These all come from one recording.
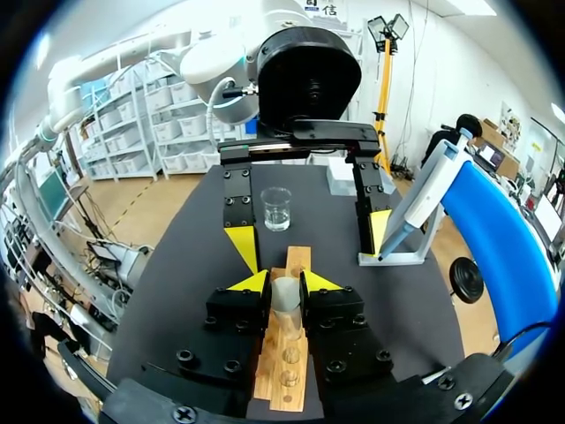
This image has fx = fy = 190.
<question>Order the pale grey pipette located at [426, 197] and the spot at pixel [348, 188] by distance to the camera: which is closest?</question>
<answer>pale grey pipette located at [426, 197]</answer>
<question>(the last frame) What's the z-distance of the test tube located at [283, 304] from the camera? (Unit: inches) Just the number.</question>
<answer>3.3</answer>
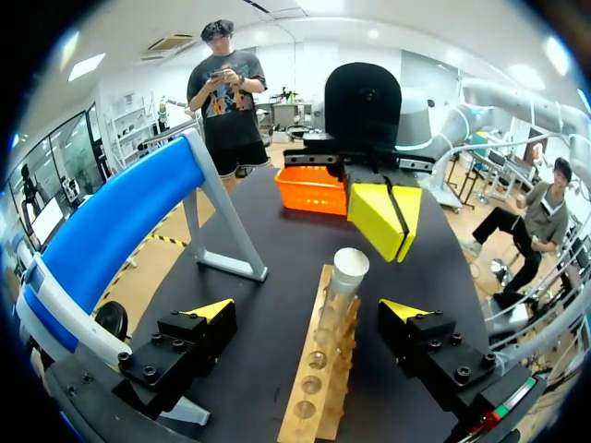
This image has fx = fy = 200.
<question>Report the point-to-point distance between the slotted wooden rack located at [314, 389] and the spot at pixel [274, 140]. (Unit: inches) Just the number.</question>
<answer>151.6</answer>
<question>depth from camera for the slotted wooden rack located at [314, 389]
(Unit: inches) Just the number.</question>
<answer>6.0</answer>
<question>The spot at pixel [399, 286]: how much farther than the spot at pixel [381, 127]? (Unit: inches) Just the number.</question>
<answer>7.7</answer>
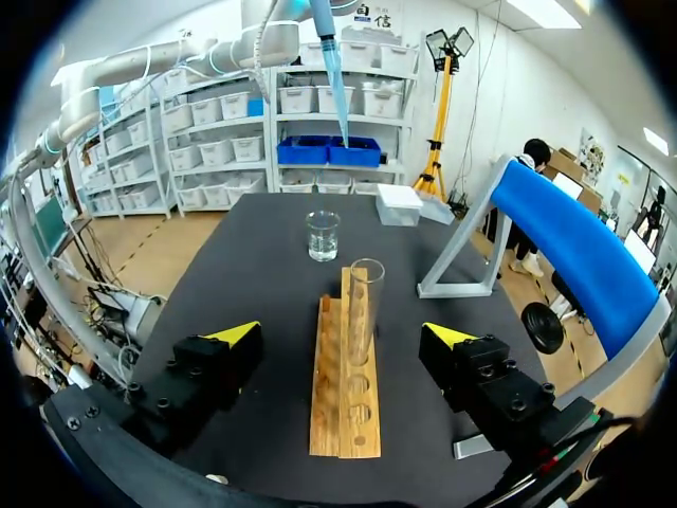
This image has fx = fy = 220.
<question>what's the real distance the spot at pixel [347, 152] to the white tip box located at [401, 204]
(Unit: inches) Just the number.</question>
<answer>50.2</answer>
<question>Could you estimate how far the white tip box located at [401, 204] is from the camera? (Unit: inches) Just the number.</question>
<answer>21.2</answer>
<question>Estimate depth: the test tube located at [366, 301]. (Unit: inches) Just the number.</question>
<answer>5.4</answer>
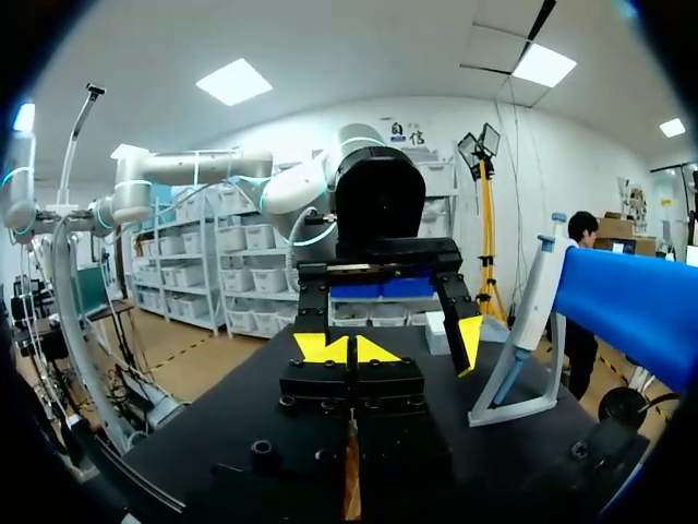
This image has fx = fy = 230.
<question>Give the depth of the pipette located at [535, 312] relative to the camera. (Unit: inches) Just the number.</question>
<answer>6.8</answer>
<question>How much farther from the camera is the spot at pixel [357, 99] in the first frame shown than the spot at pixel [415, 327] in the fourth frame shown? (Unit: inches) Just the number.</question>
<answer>31.9</answer>
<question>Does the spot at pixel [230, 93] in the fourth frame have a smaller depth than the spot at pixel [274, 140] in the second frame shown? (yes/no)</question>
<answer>Yes</answer>
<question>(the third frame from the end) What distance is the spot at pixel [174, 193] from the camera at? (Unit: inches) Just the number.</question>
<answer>7.2</answer>
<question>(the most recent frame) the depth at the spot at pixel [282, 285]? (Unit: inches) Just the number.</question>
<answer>84.4</answer>
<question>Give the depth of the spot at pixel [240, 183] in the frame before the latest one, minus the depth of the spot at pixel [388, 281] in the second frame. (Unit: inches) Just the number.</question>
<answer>61.1</answer>
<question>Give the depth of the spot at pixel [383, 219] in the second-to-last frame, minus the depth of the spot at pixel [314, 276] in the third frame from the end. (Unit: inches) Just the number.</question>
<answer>8.1</answer>
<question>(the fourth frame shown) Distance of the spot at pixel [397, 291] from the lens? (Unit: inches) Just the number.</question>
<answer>68.9</answer>
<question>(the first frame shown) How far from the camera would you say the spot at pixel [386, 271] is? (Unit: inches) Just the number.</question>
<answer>12.9</answer>
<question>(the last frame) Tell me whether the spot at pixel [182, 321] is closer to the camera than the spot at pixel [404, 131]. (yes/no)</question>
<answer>No</answer>
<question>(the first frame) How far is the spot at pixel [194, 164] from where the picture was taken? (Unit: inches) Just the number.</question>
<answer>77.3</answer>
